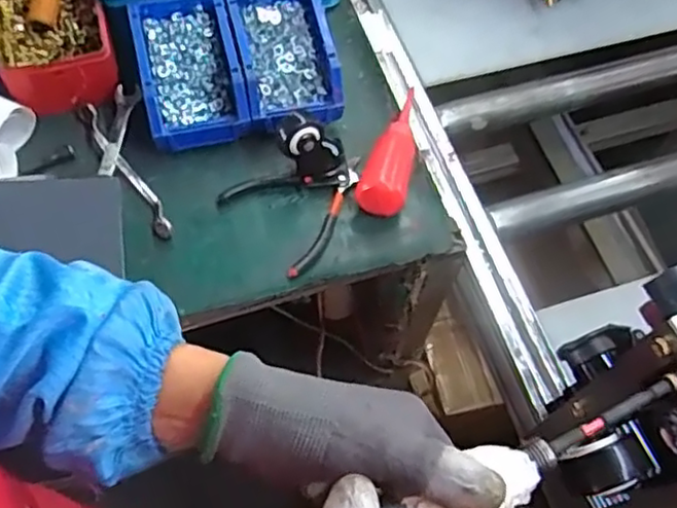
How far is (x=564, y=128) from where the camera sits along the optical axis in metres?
1.121

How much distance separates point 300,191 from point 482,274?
0.211m

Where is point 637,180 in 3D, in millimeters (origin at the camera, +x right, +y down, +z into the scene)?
(357, -88, 806)

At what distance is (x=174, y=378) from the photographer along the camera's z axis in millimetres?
349

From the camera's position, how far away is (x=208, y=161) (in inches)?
28.96

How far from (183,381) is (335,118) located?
473mm

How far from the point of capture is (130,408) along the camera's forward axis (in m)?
0.344

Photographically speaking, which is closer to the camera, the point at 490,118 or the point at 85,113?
the point at 85,113

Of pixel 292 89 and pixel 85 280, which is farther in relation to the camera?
pixel 292 89

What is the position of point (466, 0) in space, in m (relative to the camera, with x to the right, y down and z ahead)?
(0.176, -0.348, 0.924)

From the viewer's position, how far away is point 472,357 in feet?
3.683

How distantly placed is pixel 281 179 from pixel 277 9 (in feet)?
0.689

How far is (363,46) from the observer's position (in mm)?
841

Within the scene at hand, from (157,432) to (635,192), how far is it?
2.143 feet

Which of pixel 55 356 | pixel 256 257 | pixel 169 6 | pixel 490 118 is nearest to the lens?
pixel 55 356

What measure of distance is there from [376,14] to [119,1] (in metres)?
0.325

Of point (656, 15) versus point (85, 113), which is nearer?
point (85, 113)

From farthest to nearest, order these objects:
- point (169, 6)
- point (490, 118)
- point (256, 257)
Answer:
point (490, 118), point (169, 6), point (256, 257)

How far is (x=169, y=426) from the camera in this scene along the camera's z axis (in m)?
0.358

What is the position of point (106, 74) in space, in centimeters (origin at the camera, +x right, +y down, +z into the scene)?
(-25.8, -20.0, 75.3)

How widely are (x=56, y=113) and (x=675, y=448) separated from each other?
26.68 inches

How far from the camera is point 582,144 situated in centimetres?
116.0

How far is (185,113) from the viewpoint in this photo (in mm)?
736
